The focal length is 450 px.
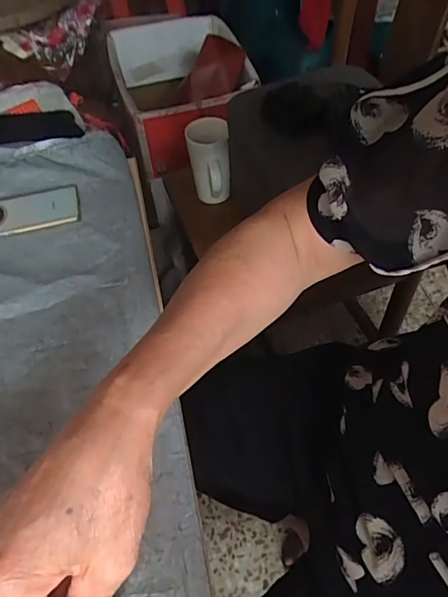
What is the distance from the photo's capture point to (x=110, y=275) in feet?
1.840

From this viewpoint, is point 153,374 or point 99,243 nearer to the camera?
point 153,374

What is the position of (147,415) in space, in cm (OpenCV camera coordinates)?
(-3.9, 5.9, 22.9)

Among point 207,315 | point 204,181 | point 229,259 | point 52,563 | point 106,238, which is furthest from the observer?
point 204,181

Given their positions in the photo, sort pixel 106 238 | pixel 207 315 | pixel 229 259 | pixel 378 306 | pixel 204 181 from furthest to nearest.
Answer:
pixel 378 306
pixel 204 181
pixel 106 238
pixel 229 259
pixel 207 315

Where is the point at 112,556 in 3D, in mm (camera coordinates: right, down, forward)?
(-52, 121, 210)

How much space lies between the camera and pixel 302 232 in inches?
13.67

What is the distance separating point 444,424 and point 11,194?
2.057 feet

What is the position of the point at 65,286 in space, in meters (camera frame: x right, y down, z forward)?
(-0.194, -0.015, 0.551)

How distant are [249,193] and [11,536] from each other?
651 mm

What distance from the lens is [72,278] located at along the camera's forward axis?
557mm

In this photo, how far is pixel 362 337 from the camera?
4.001ft

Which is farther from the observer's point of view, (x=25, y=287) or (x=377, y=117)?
(x=25, y=287)

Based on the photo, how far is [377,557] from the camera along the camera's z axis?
1.207 ft

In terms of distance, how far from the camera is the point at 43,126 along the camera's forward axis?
3.205ft

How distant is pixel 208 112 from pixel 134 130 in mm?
211

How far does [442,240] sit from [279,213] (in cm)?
11.9

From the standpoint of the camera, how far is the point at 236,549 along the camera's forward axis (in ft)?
3.018

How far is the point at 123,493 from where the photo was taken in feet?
0.698

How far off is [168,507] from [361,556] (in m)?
0.169

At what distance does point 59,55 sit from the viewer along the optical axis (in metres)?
1.147

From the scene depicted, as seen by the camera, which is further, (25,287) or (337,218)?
(25,287)

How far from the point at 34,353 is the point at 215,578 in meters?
0.659
